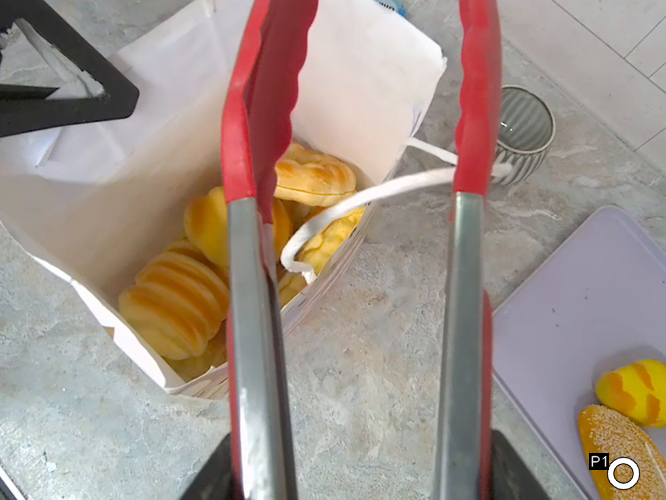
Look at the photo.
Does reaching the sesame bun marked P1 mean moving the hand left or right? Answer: Right.
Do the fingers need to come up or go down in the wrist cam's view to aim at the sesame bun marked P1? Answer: Down.
